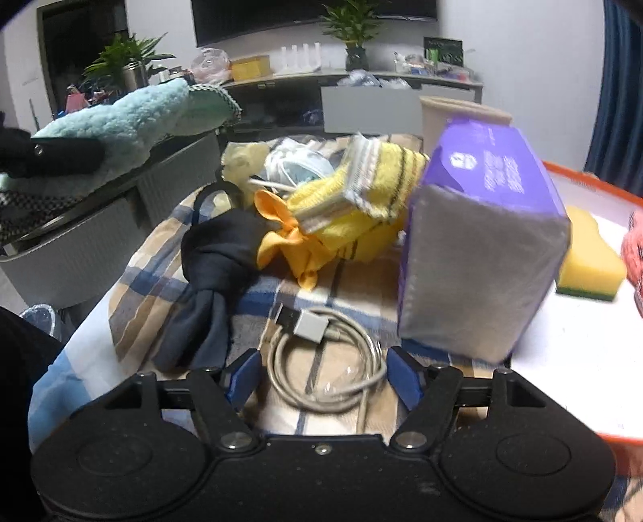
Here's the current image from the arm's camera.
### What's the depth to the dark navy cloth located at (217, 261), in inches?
7.1 in

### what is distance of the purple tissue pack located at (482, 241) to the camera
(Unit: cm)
10.5 cm

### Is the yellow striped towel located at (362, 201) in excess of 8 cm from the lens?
yes

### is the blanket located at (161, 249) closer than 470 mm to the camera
yes

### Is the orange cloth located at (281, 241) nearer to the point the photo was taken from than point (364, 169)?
no

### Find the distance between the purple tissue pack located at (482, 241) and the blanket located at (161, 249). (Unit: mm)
260 mm

